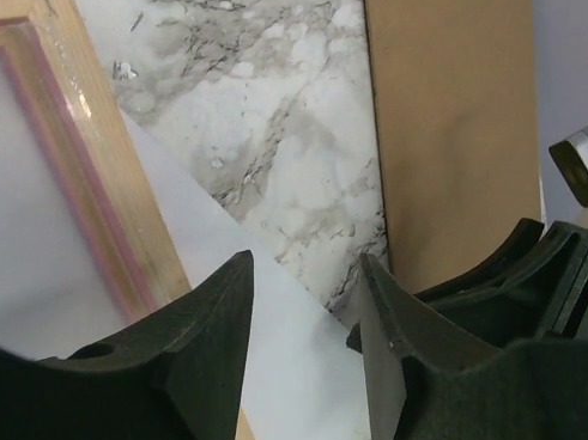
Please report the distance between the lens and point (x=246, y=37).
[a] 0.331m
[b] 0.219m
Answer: [b] 0.219m
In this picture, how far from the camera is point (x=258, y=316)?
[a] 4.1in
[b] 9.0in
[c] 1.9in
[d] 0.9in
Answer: [b] 9.0in
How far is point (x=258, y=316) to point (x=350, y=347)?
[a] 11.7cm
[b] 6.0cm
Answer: [b] 6.0cm
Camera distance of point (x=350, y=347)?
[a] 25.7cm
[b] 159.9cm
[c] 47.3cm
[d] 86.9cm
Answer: [a] 25.7cm
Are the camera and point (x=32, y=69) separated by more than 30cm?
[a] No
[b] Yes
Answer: [a] No
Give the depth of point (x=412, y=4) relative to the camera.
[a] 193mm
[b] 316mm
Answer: [b] 316mm
